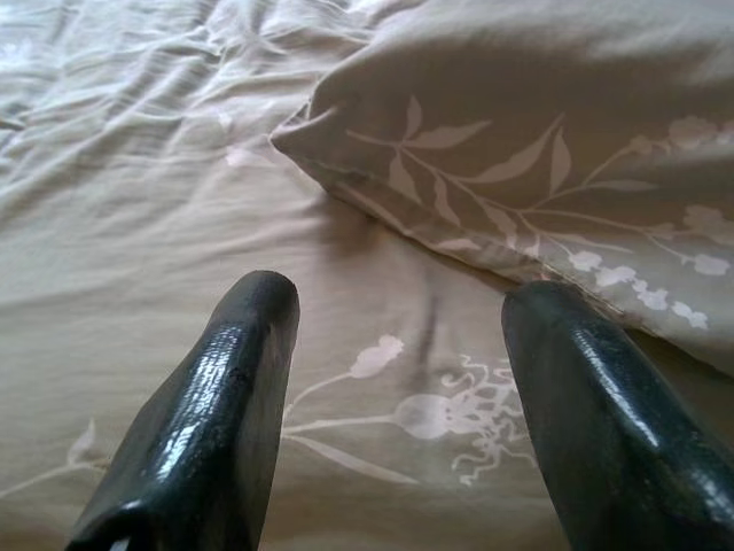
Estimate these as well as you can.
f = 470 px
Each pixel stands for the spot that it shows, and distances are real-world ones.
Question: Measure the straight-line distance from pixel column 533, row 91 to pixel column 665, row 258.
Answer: approx. 111 millimeters

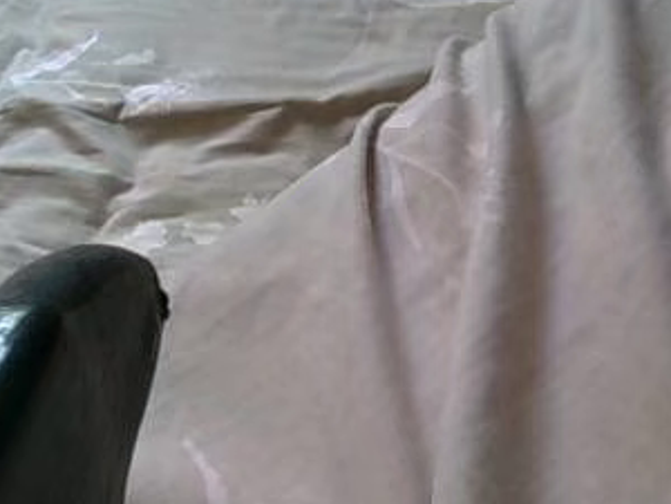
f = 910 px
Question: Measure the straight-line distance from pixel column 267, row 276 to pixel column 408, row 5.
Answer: approx. 369 millimeters

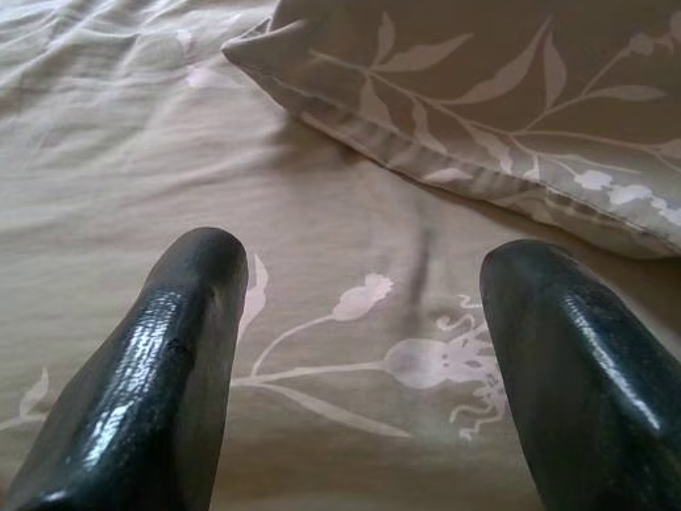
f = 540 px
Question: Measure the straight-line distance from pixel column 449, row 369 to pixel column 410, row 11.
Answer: approx. 189 millimeters

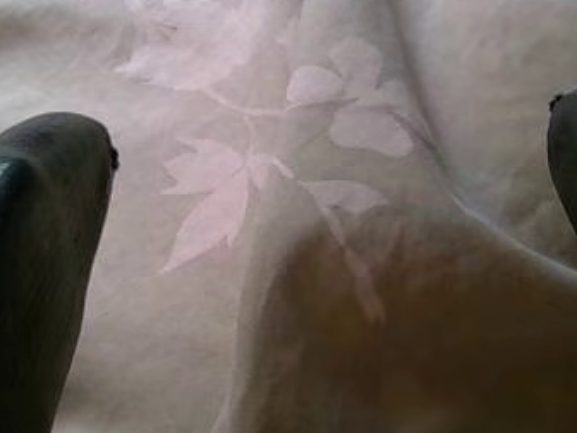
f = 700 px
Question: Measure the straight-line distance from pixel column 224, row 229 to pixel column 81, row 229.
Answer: approx. 101 millimeters

